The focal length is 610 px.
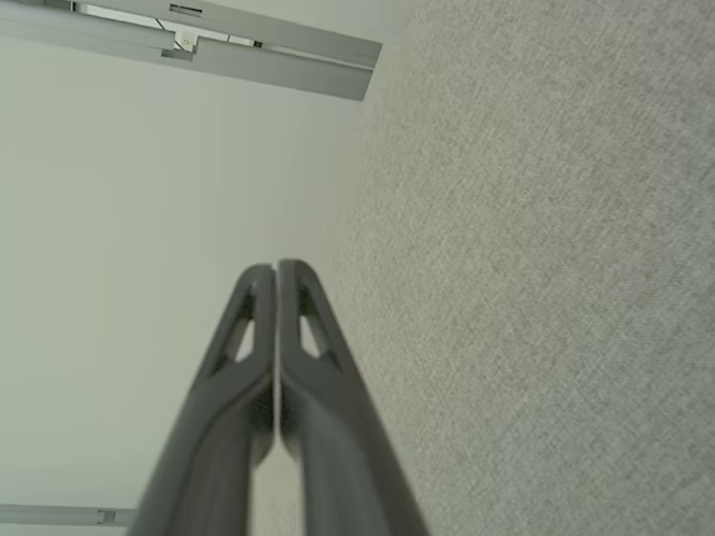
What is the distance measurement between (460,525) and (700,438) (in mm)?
108

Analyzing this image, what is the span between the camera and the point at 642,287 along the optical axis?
7.23 inches

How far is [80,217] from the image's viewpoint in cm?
77.5

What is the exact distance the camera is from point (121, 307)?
889 mm

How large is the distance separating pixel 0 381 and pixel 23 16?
616 millimetres

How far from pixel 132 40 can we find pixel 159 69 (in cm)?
4.4

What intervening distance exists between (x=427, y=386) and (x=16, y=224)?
695mm

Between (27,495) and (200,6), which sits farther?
(27,495)

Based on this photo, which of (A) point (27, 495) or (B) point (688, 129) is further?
(A) point (27, 495)

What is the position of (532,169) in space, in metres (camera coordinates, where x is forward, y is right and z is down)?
(0.231, 0.061, -0.035)

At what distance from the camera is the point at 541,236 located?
0.221m

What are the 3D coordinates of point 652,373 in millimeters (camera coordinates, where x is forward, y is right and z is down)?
(178, 77, 28)

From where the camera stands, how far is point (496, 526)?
0.228 m

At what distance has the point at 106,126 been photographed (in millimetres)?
702

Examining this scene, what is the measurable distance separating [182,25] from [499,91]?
50.4cm

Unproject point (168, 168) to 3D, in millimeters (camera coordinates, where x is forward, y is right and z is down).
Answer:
(757, -242, -127)

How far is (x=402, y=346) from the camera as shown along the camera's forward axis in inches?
11.95

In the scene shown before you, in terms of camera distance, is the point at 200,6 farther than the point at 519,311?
Yes

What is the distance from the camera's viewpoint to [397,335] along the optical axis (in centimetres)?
31.0

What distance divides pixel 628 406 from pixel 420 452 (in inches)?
4.46

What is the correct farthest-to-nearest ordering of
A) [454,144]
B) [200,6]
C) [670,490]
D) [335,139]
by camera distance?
[335,139] > [200,6] > [454,144] > [670,490]

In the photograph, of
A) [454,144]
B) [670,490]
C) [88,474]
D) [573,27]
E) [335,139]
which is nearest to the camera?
[670,490]

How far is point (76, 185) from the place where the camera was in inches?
29.31
